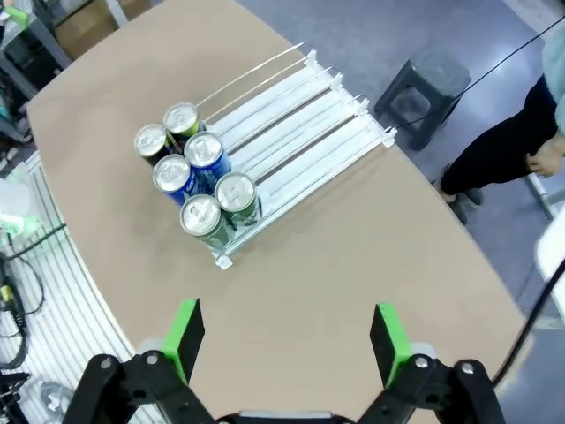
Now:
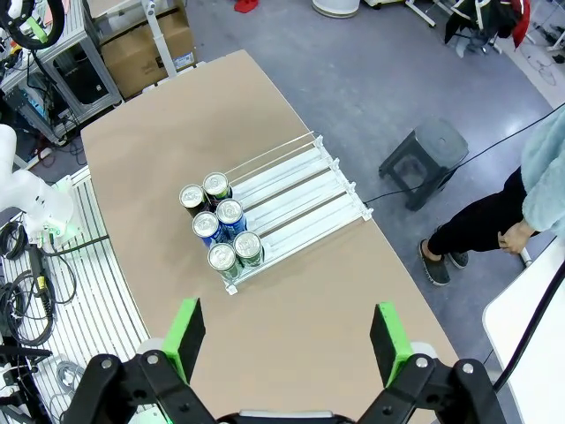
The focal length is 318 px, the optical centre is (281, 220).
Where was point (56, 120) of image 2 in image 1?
[17, 116]
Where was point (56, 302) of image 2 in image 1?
[26, 313]
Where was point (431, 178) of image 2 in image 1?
[435, 109]
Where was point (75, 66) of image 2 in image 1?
[31, 57]
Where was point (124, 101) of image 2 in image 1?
hidden
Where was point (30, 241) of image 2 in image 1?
out of view
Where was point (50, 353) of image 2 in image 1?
[30, 375]
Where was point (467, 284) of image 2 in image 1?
[485, 224]
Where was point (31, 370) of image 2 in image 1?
[15, 397]
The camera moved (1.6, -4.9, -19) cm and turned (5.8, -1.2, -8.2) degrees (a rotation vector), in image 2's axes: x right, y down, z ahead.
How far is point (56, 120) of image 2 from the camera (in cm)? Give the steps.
Same point in image 1: (17, 116)
Lens distortion: too large to triangulate
Depth by eye ≈ 165.5 cm
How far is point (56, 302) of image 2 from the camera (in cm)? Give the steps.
Same point in image 1: (26, 313)
Lens distortion: too large to triangulate
Depth by eye ≈ 79.1 cm
